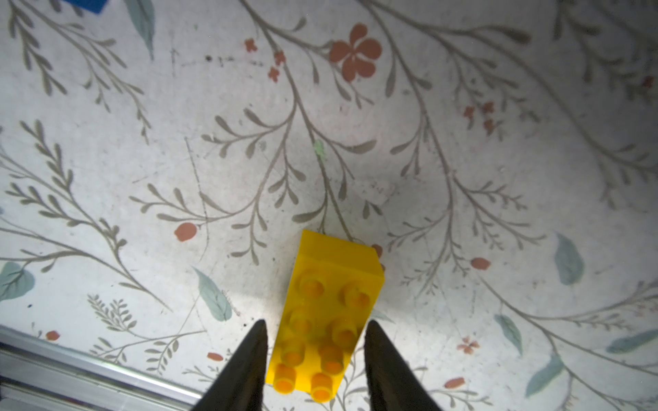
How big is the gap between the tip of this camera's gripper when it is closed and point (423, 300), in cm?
4.9

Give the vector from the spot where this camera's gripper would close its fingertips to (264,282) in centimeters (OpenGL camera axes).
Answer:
(-2.6, 1.6, -1.0)

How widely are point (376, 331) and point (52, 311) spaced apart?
6.26 inches

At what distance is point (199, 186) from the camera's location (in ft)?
0.298

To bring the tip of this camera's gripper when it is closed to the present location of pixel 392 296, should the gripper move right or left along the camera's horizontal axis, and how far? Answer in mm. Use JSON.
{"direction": "right", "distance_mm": 33}

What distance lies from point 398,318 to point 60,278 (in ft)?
0.529

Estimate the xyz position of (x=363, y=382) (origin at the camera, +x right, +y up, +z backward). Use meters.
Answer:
(0.024, -0.092, -0.125)

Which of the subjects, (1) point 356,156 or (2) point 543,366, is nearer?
(1) point 356,156

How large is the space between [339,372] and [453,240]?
6.6 centimetres

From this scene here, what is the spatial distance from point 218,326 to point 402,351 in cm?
9.4

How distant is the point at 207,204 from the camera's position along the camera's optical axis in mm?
93

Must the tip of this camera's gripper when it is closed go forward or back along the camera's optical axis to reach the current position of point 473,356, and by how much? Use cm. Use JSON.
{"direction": "forward", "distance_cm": 2.1}

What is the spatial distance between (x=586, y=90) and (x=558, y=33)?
2.1cm

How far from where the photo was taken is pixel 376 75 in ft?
0.249

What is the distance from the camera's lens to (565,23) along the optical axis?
7.0 cm

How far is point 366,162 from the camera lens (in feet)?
0.280

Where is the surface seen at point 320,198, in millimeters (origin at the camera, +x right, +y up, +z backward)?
(0, 1, -91)

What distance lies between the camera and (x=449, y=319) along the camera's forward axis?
0.356 ft

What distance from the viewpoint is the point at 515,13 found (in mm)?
69

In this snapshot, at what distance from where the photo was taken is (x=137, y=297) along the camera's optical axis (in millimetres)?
111

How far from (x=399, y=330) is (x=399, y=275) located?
0.098 ft

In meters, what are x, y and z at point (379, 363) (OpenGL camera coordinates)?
(0.020, -0.050, -0.075)

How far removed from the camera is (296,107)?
80mm

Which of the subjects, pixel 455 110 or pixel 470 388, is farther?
pixel 470 388
